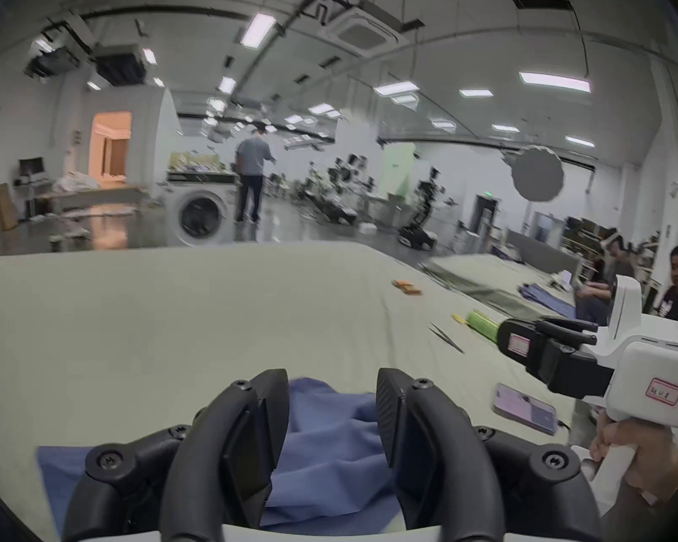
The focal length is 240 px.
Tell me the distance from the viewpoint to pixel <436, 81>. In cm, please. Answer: 587.6 centimeters
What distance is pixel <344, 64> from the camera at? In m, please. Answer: 6.099 meters
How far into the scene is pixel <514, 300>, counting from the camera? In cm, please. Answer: 124.0 centimeters
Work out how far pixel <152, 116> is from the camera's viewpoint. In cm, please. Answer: 395.6 centimeters
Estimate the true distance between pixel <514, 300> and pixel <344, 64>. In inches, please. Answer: 341.9 inches
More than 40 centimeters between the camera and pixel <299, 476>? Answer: no
